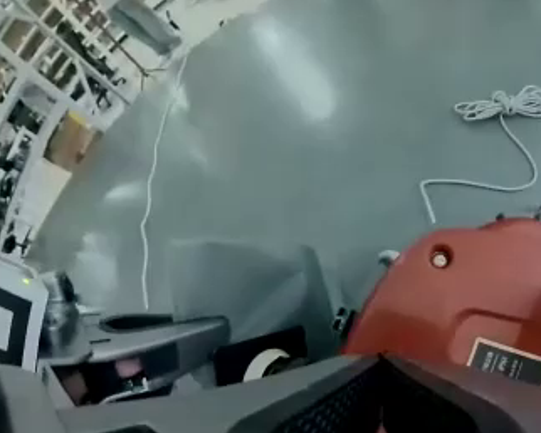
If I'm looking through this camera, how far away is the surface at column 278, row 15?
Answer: 1280 millimeters
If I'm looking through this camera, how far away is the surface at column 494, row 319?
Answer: 81 millimeters
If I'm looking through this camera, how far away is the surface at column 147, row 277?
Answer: 911 millimeters
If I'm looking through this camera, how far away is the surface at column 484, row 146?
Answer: 463 millimeters
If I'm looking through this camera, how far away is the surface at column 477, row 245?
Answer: 97 millimeters
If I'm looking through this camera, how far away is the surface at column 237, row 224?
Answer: 763 millimeters
